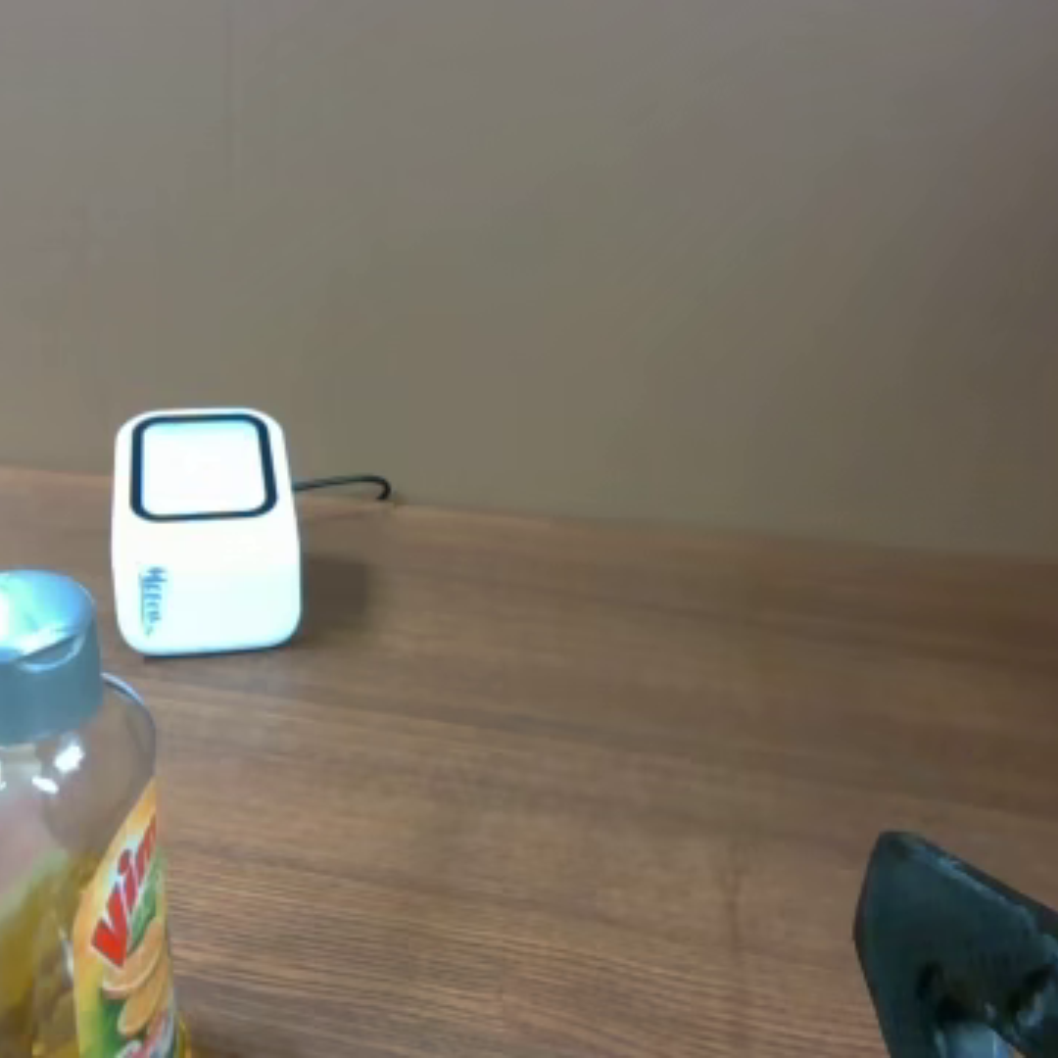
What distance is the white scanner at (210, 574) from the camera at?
It's 0.455 meters away.

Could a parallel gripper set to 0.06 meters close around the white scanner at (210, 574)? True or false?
false

